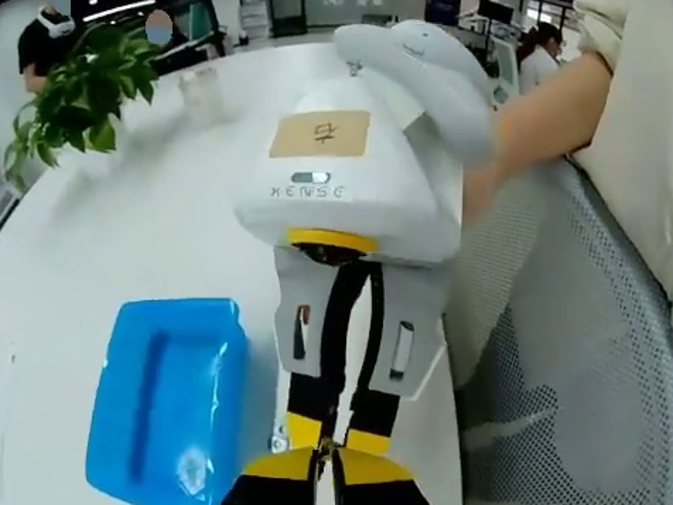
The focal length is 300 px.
> please estimate depth for pixel (440, 344)
In centimetres, please. Roughly is fine.
approx. 12 cm
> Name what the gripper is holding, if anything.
Nothing clearly visible
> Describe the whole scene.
A white handheld gripper device with black and yellow fingers is over a white table, with a shallow blue tray on the left and a leafy green plant at the upper left. A person's bare forearm reaches in from the right, beside a grey mesh chair. Other people and office furniture are visible in the background.
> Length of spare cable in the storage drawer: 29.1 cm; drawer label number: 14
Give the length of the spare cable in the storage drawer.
29.1 cm
> Depth estimate for pixel (335, 204), please. In centimetres, please. Roughly is fine.
approx. 6 cm
> please estimate depth for pixel (209, 102)
In centimetres, please. Roughly is fine.
approx. 52 cm
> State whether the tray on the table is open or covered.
The tray is open at the top.
> how much further is the blue container @ (164, 401) than pixel (313, 439) from the cam
In centimetres, please. Roughly is fine.
approx. 8 cm
